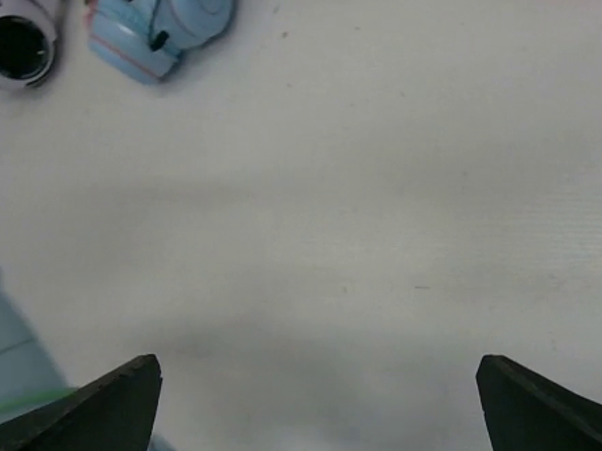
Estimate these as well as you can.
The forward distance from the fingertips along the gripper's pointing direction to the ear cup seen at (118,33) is 0.381 m.
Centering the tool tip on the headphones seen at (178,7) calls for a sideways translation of 0.114 m left.
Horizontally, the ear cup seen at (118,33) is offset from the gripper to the left.
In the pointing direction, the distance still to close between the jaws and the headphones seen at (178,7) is 0.377 m.
